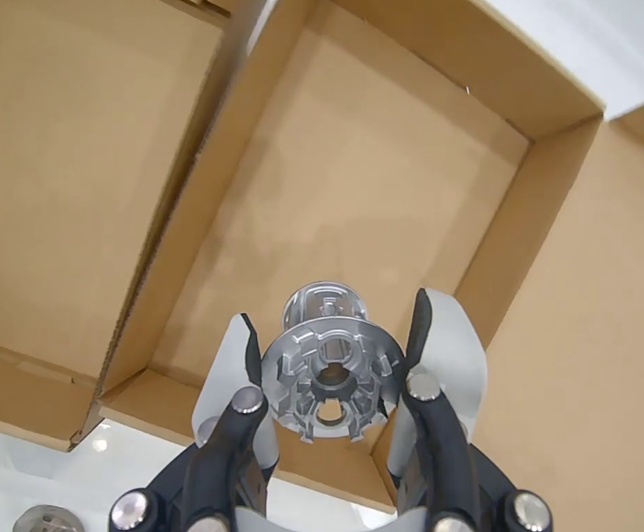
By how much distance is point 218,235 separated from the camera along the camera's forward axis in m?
0.260

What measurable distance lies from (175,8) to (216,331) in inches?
9.37

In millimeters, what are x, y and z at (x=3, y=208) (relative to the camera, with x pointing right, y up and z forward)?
(-228, 41, 246)

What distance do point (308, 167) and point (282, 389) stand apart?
0.193m

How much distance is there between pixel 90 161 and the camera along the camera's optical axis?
0.251 metres

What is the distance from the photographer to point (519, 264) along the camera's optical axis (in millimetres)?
231

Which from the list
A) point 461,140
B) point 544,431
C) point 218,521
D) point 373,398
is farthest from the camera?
point 461,140

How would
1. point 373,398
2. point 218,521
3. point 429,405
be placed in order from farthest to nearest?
1. point 373,398
2. point 429,405
3. point 218,521

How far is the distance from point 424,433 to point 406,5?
27.1 centimetres

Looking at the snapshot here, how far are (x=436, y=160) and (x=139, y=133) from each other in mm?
226

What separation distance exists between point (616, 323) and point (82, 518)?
0.451 metres

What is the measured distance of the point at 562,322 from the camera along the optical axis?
0.724ft

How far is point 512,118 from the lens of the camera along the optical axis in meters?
0.270

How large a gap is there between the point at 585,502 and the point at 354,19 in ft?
1.329

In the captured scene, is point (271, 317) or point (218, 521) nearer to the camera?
point (218, 521)

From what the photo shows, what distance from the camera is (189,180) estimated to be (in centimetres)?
19.6

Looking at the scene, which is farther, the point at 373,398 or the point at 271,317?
the point at 271,317

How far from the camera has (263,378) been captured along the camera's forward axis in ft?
0.358

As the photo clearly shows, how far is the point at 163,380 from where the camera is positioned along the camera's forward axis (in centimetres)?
25.3

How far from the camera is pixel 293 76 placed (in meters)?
0.259

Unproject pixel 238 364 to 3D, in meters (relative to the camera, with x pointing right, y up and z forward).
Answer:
(-0.025, -0.030, 0.099)

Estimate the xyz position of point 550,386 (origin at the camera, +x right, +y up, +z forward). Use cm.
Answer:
(16.4, -8.7, 21.8)
